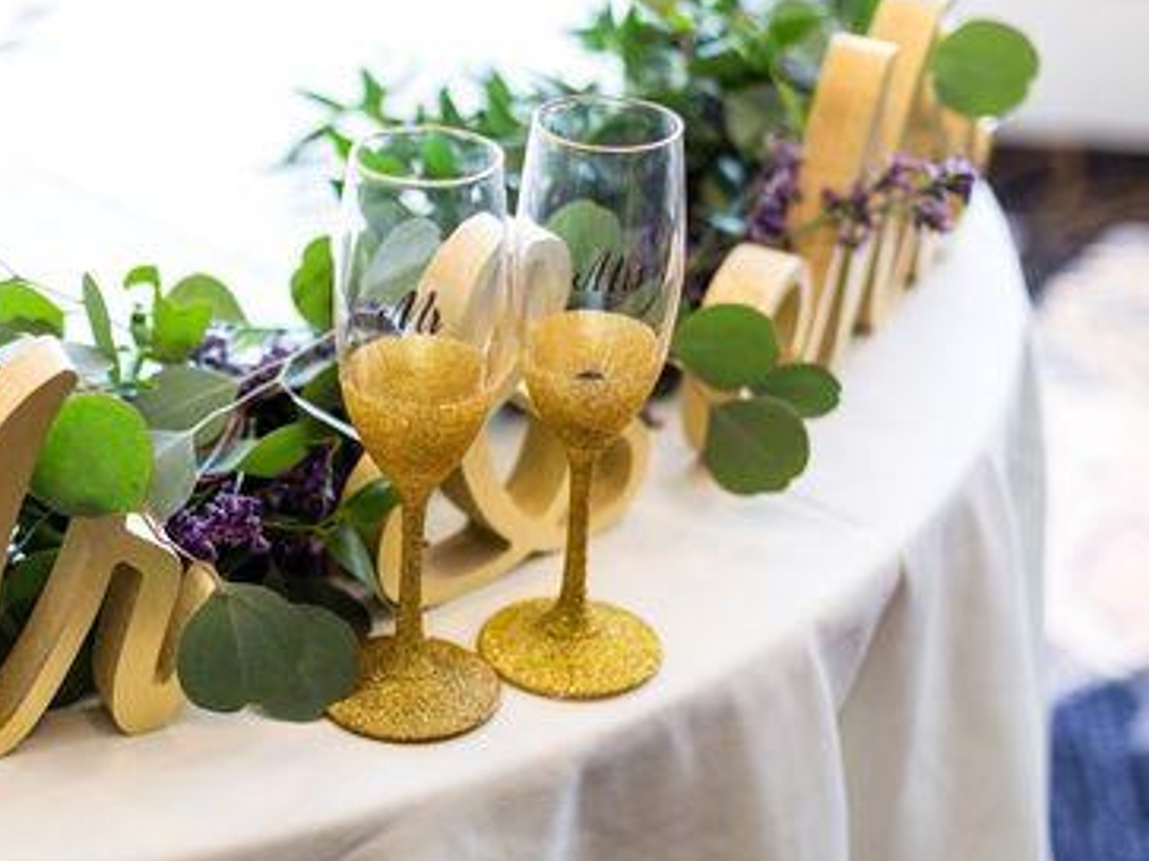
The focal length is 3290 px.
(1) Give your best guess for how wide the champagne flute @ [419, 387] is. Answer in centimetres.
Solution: I'd say 6.7 centimetres.
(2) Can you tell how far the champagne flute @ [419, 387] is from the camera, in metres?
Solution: Roughly 1.389 metres.
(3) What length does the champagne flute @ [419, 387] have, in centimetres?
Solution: Approximately 25.6 centimetres.
